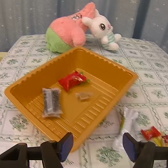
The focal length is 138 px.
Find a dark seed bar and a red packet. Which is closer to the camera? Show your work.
Dark seed bar: at (51, 101), depth: about 30.9 cm
Red packet: at (72, 81), depth: about 36.1 cm
Comparison: 30.9 < 36.1
Closer: dark seed bar
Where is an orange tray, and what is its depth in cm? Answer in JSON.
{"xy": [116, 68], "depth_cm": 37.3}
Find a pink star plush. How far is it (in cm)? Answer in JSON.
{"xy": [67, 31], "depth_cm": 42.7}
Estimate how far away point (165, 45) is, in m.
0.829
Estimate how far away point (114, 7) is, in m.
0.646
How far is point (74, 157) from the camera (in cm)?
25.5
